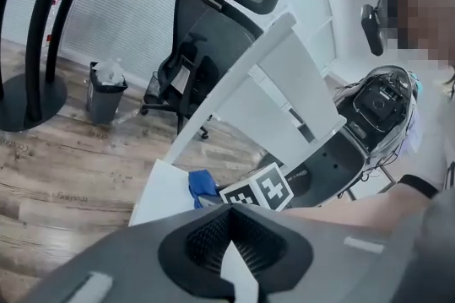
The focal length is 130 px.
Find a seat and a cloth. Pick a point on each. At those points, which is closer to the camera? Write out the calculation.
Seat: at (159, 194), depth ≈ 24.8 cm
Cloth: at (203, 184), depth ≈ 29.1 cm
Comparison: 24.8 < 29.1
Answer: seat
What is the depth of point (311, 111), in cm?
29.1
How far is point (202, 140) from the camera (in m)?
1.277
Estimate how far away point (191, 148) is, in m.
1.084
